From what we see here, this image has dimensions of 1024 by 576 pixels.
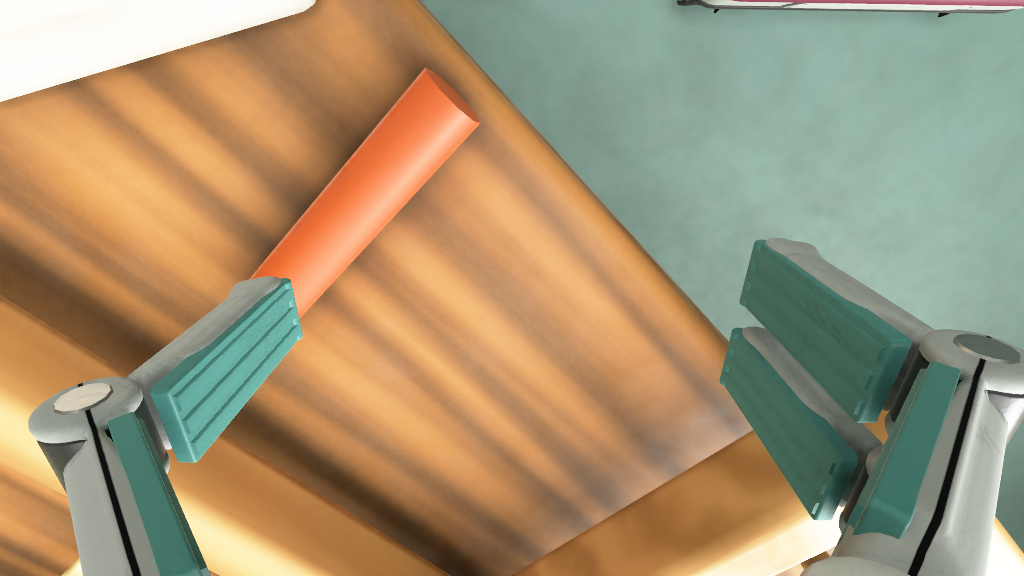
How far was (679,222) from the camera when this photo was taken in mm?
1027

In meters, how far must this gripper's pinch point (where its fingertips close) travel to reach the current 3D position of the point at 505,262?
0.097

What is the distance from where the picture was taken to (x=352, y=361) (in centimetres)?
25.1

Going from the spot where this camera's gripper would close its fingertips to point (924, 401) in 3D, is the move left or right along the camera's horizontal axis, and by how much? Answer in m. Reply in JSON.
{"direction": "right", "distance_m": 0.054}

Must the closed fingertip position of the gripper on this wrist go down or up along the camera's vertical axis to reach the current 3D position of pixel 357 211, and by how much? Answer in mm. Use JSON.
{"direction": "up", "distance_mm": 37}

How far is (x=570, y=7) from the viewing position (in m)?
0.851

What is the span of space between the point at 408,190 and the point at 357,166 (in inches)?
0.83

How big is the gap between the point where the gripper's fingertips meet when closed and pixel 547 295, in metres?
0.104

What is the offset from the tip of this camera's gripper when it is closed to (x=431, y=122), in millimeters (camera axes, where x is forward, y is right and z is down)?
(42, -30, -67)

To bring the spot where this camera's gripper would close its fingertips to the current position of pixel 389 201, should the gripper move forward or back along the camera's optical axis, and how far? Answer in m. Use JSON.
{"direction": "forward", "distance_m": 0.058}

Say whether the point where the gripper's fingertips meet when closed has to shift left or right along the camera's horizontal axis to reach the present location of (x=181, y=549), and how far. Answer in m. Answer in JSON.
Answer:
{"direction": "left", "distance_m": 0.041}

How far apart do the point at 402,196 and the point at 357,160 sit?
2.1cm

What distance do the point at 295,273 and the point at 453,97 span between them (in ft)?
0.321

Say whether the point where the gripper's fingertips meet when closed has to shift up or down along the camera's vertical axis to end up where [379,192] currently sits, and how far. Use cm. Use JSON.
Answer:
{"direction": "up", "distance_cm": 4.3}

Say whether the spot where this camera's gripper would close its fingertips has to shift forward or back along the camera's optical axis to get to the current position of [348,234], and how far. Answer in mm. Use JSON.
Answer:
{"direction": "forward", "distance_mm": 62}

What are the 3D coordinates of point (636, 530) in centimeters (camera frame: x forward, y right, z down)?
(24.0, 6.3, 12.3)

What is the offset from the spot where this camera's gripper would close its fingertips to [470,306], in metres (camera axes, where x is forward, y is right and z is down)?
(0.106, -0.022, 0.003)

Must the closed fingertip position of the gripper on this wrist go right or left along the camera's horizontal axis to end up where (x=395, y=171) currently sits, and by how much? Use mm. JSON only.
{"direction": "left", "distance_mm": 45}

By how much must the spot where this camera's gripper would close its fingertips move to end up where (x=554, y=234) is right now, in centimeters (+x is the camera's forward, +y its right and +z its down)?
(8.8, 1.9, -3.1)

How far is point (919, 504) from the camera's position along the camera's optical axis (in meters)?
0.049
